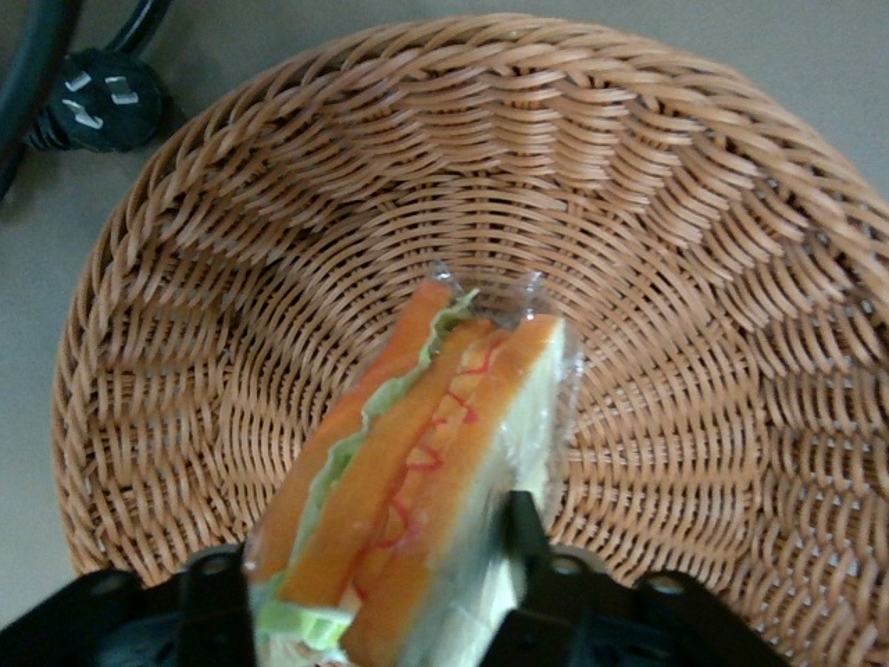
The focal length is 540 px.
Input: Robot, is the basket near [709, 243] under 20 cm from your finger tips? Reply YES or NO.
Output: YES.
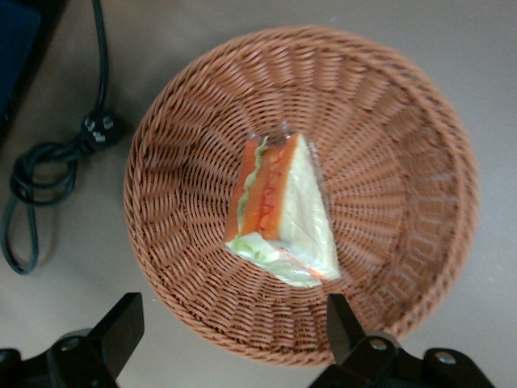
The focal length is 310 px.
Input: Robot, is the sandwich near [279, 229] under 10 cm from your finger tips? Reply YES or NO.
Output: YES.
